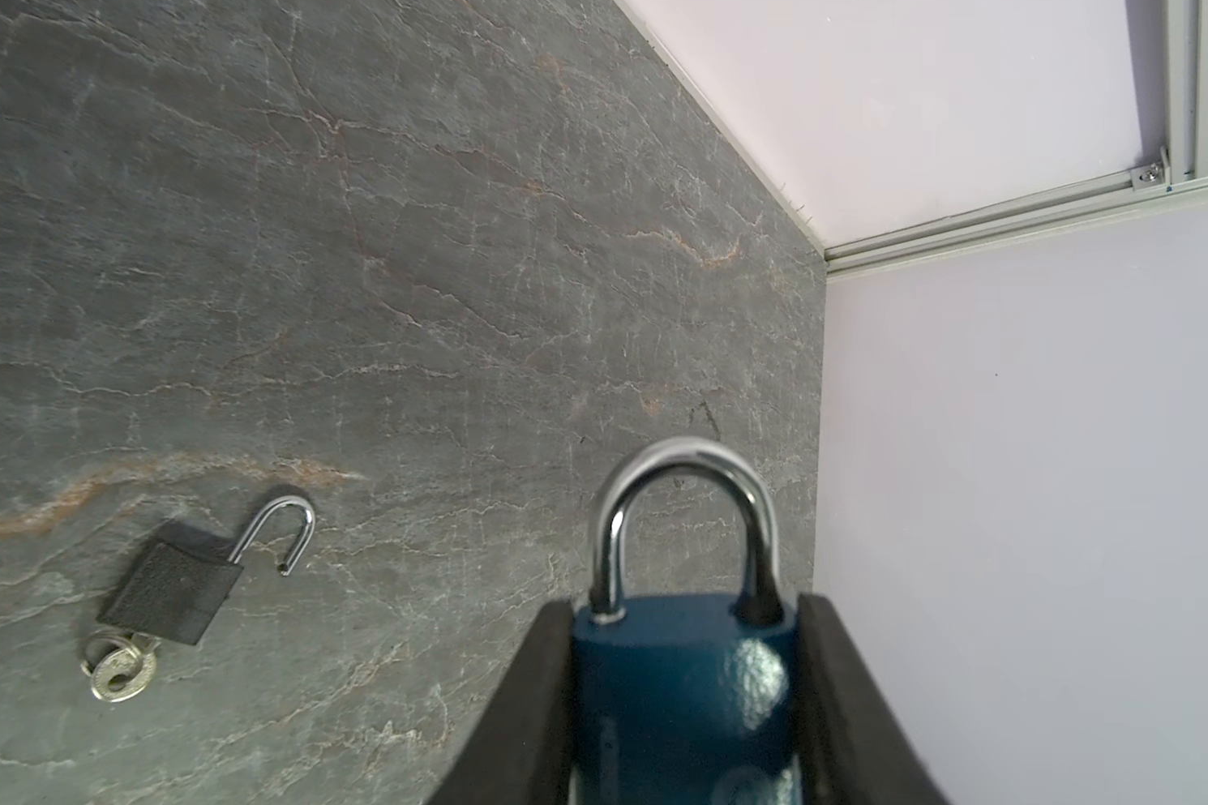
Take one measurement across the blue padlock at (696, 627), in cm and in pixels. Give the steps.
Actual span ≈ 3.5 cm
Endpoints: (573, 630), (796, 626)
Span in the image = √((796 - 573)² + (630 - 626)²) = 223 px
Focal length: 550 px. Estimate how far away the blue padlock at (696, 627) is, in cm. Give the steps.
Distance = focal length × actual span / span in the image = 550 × 3.5 / 223 = 8.6 cm
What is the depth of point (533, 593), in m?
0.335
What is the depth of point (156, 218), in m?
0.224
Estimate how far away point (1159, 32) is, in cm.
47.4
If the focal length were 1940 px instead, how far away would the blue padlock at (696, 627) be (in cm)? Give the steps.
Distance = focal length × actual span / span in the image = 1940 × 3.5 / 223 = 30.4 cm
